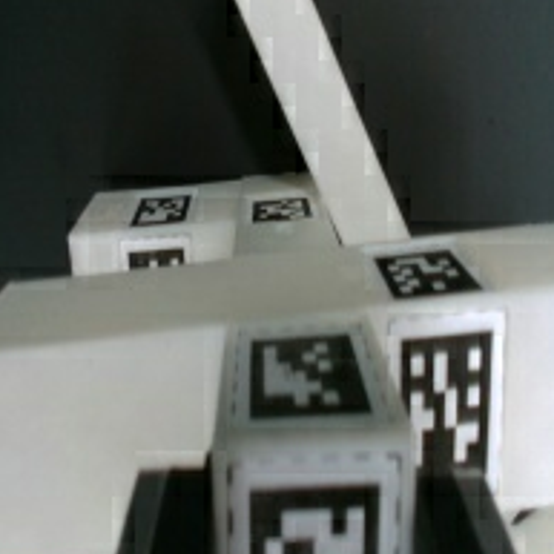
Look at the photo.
Question: distance from camera to the spot at pixel (449, 351)?
Answer: 0.100 m

Question: Between the spot at pixel (127, 417) and the spot at pixel (81, 256), what's closest to the camera?
Answer: the spot at pixel (127, 417)

Question: Give the depth of the spot at pixel (35, 409) relative to the camera.
Answer: 0.101 m

Question: In this image, is the spot at pixel (233, 228) over 0.08 m away from the camera? Yes or no?
Answer: yes

Question: From this vantage point, how far off is the spot at pixel (302, 61)?
Answer: 0.154 m

